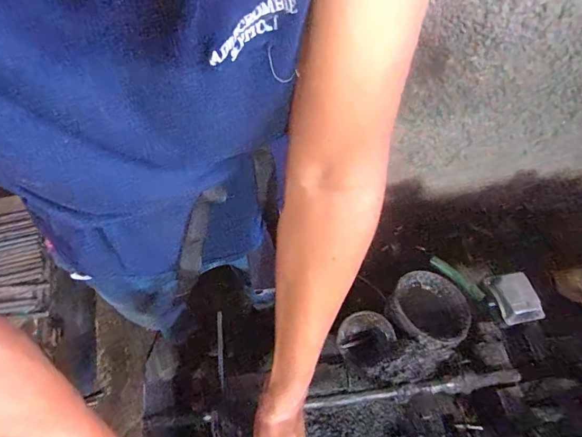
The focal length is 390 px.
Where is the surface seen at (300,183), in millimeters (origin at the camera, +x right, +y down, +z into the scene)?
(7, -27, 301)

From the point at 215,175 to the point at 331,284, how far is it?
0.134 m

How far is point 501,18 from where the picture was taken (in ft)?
2.694

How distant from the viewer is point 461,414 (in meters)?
0.525

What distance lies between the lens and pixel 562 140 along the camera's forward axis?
1.180 m

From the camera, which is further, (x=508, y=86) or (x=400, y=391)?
(x=508, y=86)

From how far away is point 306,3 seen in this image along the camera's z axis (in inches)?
7.81

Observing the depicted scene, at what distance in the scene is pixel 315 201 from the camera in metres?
0.297

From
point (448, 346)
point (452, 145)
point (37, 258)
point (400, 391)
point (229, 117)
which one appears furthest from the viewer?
point (452, 145)

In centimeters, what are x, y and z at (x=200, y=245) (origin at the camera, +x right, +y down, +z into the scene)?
(-9.8, 2.9, 42.2)

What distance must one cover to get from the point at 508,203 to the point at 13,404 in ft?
4.938

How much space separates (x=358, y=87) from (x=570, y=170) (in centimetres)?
136.2

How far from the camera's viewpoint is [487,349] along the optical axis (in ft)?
2.046

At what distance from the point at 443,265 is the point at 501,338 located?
0.508 ft

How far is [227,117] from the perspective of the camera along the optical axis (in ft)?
0.847

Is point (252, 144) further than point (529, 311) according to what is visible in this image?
No

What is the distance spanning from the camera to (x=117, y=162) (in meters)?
0.266

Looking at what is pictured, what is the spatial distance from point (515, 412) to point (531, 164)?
0.980 metres

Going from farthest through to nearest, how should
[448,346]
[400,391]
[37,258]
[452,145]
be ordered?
[452,145]
[37,258]
[448,346]
[400,391]

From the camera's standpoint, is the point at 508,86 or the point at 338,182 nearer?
the point at 338,182

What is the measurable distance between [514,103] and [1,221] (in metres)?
1.269

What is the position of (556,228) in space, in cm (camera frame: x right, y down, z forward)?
(92.0, 3.5, 141.5)

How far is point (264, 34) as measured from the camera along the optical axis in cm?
21.2
